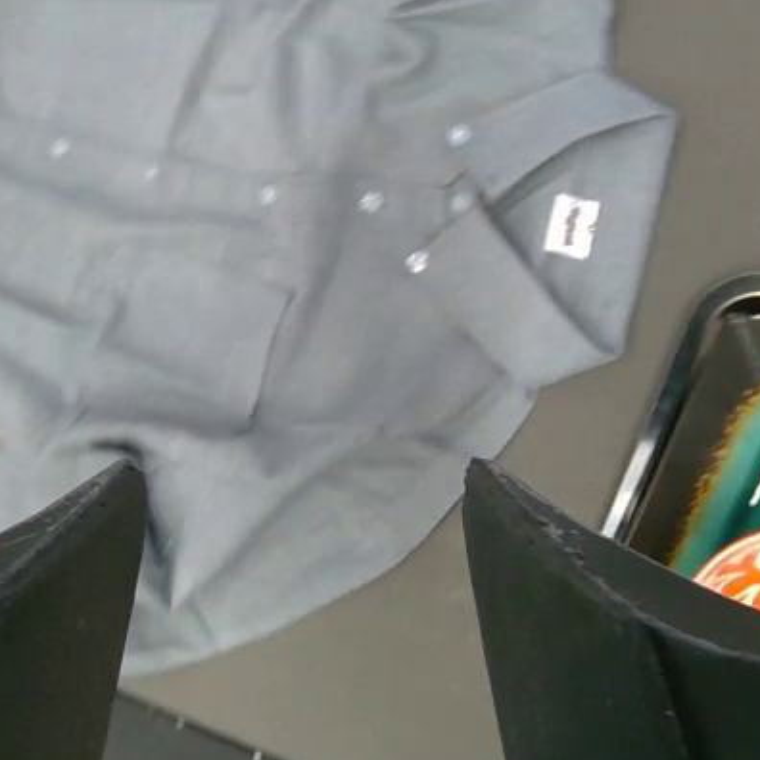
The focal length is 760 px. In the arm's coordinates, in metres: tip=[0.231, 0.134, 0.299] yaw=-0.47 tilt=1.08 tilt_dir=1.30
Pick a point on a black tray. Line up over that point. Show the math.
Black tray: at (668, 411)
Where the gripper would land: (485, 483)
Offset right in the picture ~ 0.095 m
Offset up in the picture ~ 0.036 m
Picture right, in the arm's axes = (cos(yaw), sin(yaw)) = (cos(-0.47), sin(-0.47)) = (0.892, -0.453)
Picture up, in the arm's axes = (-sin(yaw), cos(yaw)) = (0.453, 0.892)
Move = offset right * picture right + offset up * picture up = 0.095 * (0.892, -0.453) + 0.036 * (0.453, 0.892) = (0.101, -0.011) m
Target = tip + move = (0.231, 0.134) + (0.101, -0.011) = (0.332, 0.123) m
Distance to move = sqrt(0.101**2 + (-0.011)**2) = 0.102 m
Lined up before moving (within 0.02 m)? 0.102 >= 0.02, so no
